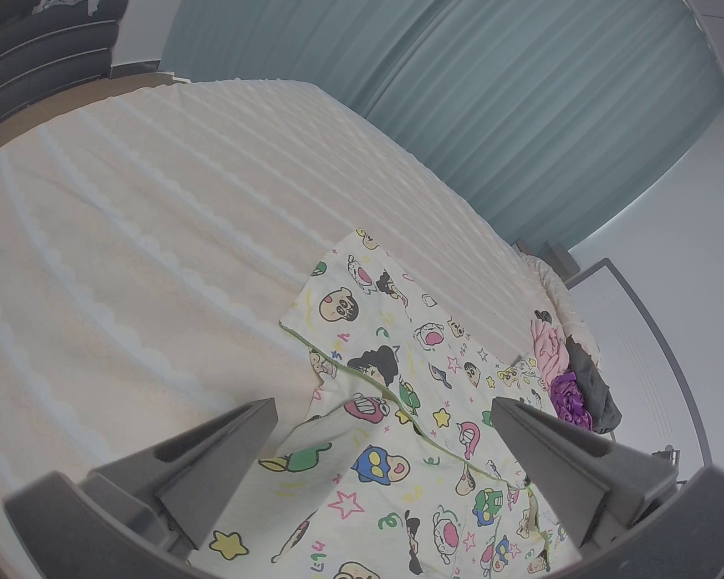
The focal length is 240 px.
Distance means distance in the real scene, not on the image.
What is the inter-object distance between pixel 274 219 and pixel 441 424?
0.324 meters

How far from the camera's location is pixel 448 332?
35.5cm

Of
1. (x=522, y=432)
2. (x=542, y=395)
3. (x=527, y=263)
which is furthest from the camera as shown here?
(x=527, y=263)

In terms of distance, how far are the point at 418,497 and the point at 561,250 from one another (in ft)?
6.511

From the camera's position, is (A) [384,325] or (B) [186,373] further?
(A) [384,325]

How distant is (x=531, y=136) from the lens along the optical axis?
98.8cm

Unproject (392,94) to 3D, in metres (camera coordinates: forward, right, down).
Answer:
(1.034, 0.146, -1.046)

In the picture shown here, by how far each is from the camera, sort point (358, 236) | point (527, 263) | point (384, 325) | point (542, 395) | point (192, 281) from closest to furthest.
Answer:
point (192, 281) < point (384, 325) < point (358, 236) < point (542, 395) < point (527, 263)

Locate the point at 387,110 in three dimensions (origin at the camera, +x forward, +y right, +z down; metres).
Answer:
(1.098, 0.125, -0.983)

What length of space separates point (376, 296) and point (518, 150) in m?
1.416

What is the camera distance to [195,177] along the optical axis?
25.1 cm

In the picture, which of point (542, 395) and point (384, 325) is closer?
point (384, 325)

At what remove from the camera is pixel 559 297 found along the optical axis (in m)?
0.969

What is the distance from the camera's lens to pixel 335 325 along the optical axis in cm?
24.8

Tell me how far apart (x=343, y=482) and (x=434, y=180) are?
1.060 m

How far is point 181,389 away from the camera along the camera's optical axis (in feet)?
0.466

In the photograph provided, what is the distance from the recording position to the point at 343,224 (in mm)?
368

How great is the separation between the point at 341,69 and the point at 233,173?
1.226 metres

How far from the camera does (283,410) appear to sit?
17.6 centimetres

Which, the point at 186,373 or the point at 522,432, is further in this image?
the point at 186,373

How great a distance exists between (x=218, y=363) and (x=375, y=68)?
145.8 cm

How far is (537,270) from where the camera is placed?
1.157 m

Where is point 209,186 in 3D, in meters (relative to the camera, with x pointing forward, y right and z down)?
(0.257, -0.195, -0.129)
